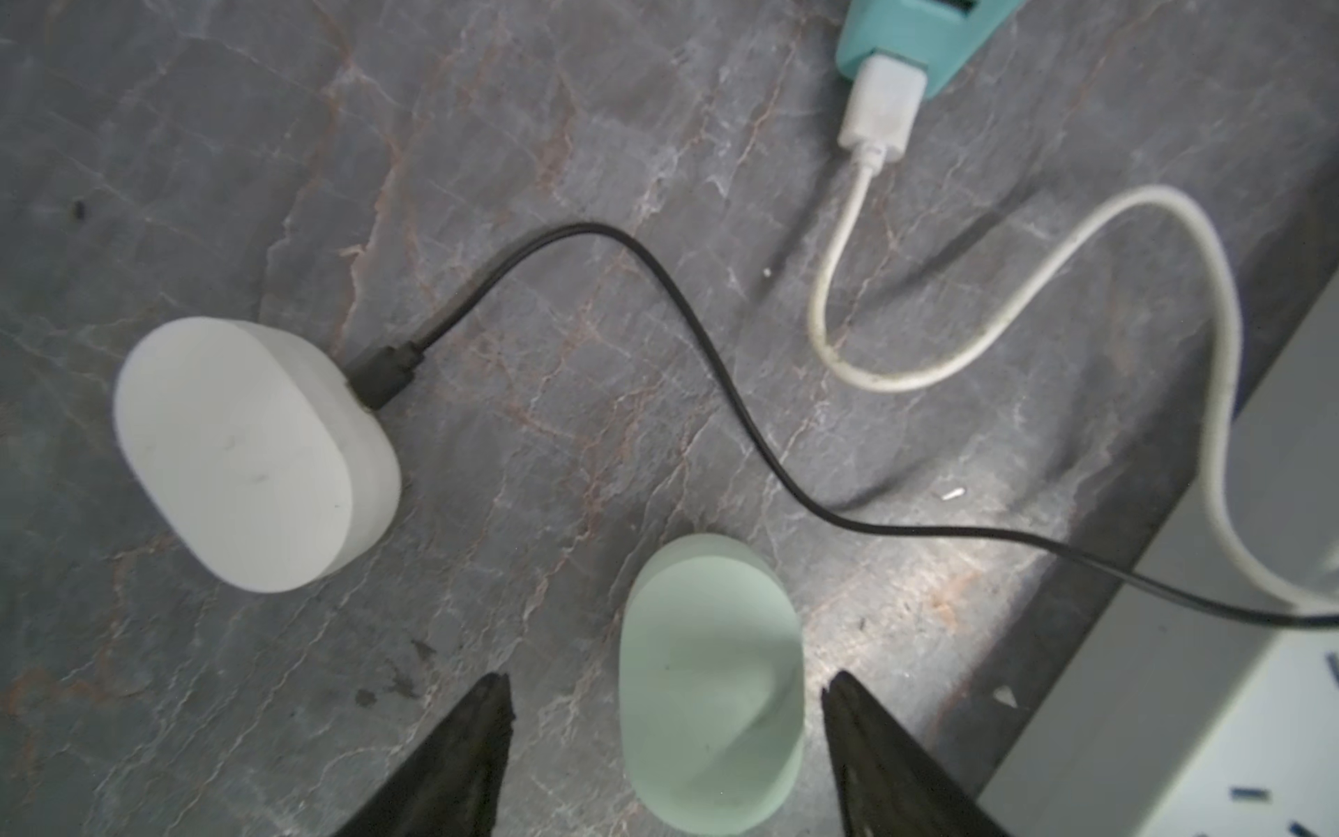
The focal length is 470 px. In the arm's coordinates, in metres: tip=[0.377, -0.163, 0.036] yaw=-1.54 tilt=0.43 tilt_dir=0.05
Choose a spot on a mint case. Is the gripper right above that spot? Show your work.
Mint case: pixel (713, 731)
Going straight down, the gripper lands at: (665, 676)
Error right in the picture ≈ 0.010 m
Error up in the picture ≈ -0.011 m
Picture right, in the arm's axes = (cos(yaw), sin(yaw)) = (cos(-1.54), sin(-1.54)) = (0.031, -1.000)
Picture up, in the arm's axes = (-sin(yaw), cos(yaw)) = (1.000, 0.031)
Move = error right · picture right + error up · picture up = 0.010 · (0.031, -1.000) + (-0.011) · (1.000, 0.031) = (-0.011, -0.010) m
Target = tip + move = (0.377, -0.163) + (-0.011, -0.010) = (0.366, -0.173) m
Distance to move = √((-0.011)² + (-0.010)²) = 0.015 m
Lined up (within 0.02 m)? 0.015 < 0.02, so yes
